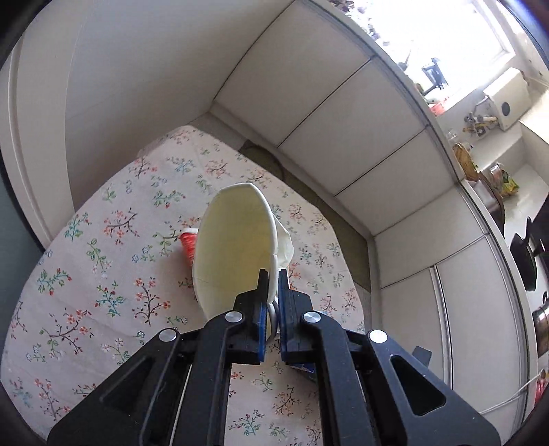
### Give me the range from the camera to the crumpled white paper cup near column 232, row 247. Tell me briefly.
Around 161 millimetres.

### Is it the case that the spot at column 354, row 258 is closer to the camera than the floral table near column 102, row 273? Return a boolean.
False

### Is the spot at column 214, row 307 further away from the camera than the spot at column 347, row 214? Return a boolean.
False

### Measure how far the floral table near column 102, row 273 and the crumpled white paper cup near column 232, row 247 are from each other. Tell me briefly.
~181 millimetres

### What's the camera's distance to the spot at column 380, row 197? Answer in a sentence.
The depth is 1027 millimetres.

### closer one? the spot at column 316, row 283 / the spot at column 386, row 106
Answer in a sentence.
The spot at column 316, row 283 is closer to the camera.

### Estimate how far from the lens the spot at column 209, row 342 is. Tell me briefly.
62 millimetres, roughly.

